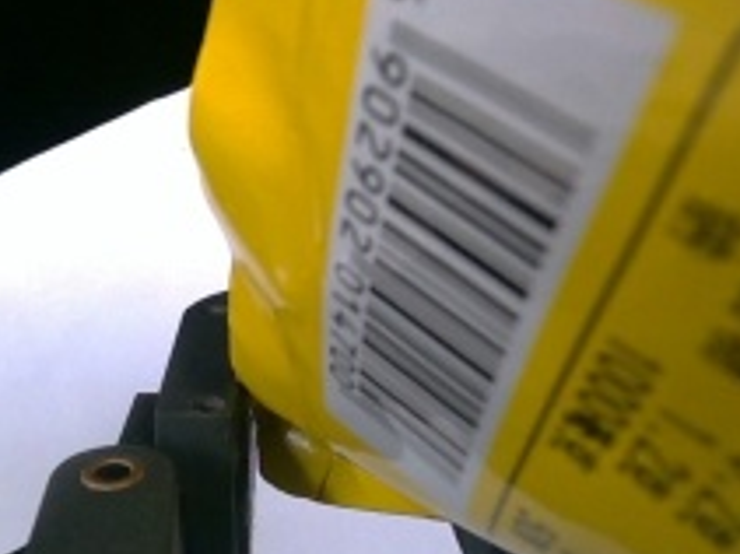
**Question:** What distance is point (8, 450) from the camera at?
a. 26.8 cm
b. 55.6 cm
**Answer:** a. 26.8 cm

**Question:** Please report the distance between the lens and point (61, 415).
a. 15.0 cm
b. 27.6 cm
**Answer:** b. 27.6 cm

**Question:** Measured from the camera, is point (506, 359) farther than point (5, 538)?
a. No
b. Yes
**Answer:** a. No

